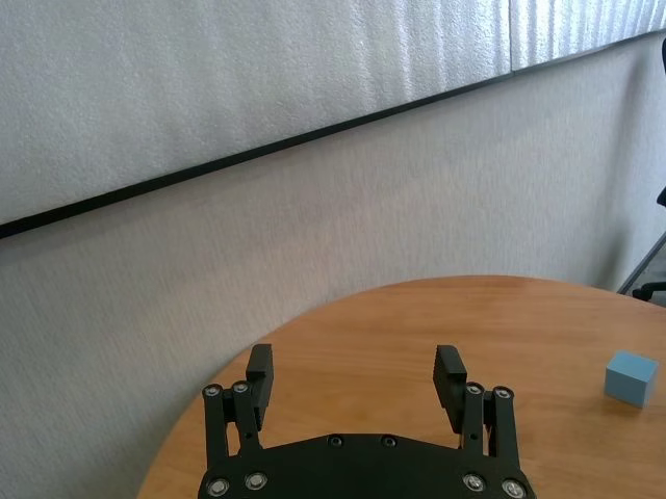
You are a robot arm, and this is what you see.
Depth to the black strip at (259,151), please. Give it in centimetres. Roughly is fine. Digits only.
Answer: 48
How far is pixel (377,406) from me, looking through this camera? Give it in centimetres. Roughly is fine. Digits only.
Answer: 41
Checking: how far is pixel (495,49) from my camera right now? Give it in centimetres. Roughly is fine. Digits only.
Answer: 75
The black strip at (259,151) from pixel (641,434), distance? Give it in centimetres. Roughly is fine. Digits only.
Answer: 45
